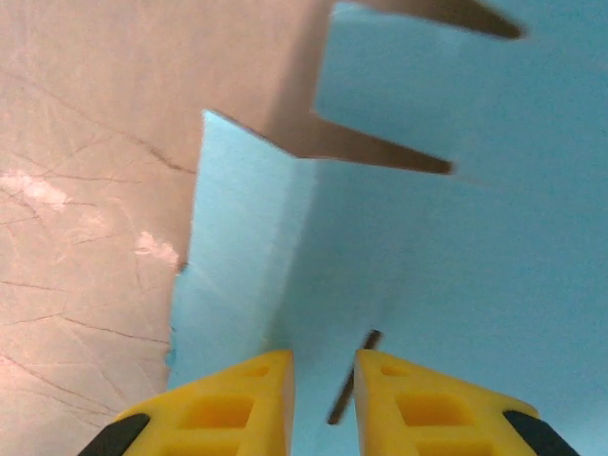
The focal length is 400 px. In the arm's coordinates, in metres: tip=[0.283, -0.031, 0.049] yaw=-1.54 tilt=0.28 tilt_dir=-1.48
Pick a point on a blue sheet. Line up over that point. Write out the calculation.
Blue sheet: pixel (491, 229)
Where the gripper would land: (309, 332)
Offset right in the picture ≈ 0.059 m
Offset up in the picture ≈ 0.018 m
Picture right, in the arm's axes = (cos(yaw), sin(yaw)) = (cos(-1.54), sin(-1.54)) = (0.031, -1.000)
Picture up, in the arm's axes = (-sin(yaw), cos(yaw)) = (1.000, 0.031)
Move = offset right × picture right + offset up × picture up = 0.059 × (0.031, -1.000) + 0.018 × (1.000, 0.031) = (0.020, -0.058) m
Target = tip + move = (0.283, -0.031) + (0.020, -0.058) = (0.303, -0.089) m
Distance to move = √(0.020² + (-0.058)²) = 0.061 m
Already lined up (within 0.02 m)? 0.061 ≥ 0.02, so no
